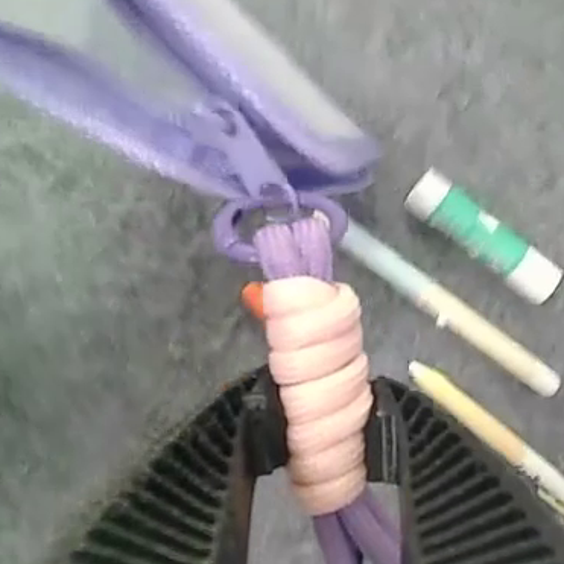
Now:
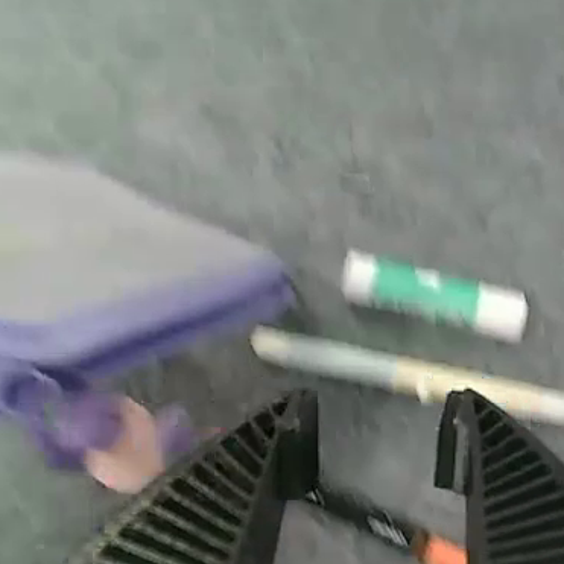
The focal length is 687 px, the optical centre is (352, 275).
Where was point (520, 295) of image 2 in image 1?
[558, 272]
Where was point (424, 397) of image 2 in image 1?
[440, 324]
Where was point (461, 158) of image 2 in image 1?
[558, 117]
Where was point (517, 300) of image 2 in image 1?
[554, 274]
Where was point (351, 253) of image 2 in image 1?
[426, 163]
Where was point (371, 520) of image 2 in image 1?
hidden
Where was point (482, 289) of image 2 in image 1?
[529, 253]
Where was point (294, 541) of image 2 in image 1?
hidden
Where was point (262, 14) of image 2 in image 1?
out of view
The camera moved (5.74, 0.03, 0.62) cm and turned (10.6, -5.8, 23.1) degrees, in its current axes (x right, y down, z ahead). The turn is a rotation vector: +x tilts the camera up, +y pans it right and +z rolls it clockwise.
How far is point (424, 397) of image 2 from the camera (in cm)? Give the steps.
Match in image 1: (440, 324)
Lens distortion: small
Corrected for the turn = (440, 324) rotated by (-10.6, 5.8, -23.1) degrees = (552, 399)
Disparity in x = 552 - 424 = 128 px
Pixels from centre = 552 - 352 = 200 px
Depth = (focal length * move right - pixels from centre * move ahead) / disparity = (687 * 5.74 - 200 * 0.62) / 128 = (3943.38 - 124) / 128 = 3819.38 / 128 = 29.8 cm
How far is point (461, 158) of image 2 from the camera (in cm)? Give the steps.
Match in image 1: (558, 117)
Lens distortion: small
Corrected for the turn = (558, 117) rotated by (-10.6, 5.8, -23.1) degrees = (572, 160)
Disparity in x = 572 - 461 = 111 px
Pixels from centre = 572 - 352 = 220 px
Depth = (focal length * move right - pixels from centre * move ahead) / disparity = (687 * 5.74 - 220 * 0.62) / 111 = (3943.38 - 136.4) / 111 = 3806.98 / 111 = 34.3 cm
